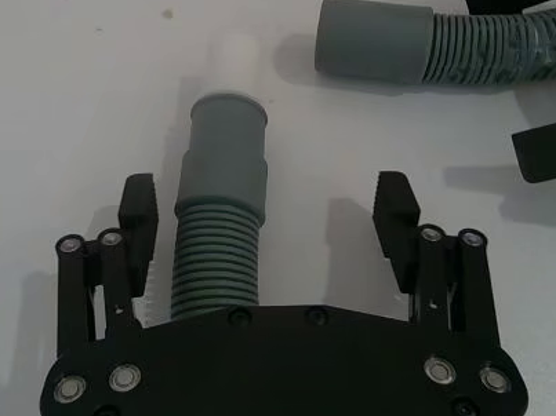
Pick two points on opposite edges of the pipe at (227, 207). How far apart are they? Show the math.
Real size ≈ 2.4 cm
Endpoints: (175, 204), (264, 210)
Size in the image = √((264 − 175)² + (210 − 204)²) = 89 px
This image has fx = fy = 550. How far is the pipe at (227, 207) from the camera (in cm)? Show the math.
Depth = focal length × real size ÷ size in the image = 550 × 2.4 ÷ 89 = 14.8 cm
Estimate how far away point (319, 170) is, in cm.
17.6
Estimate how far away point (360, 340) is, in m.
0.100
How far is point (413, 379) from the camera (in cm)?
9.3
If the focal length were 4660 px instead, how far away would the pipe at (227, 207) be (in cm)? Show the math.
Depth = focal length × real size ÷ size in the image = 4660 × 2.4 ÷ 89 = 125.7 cm
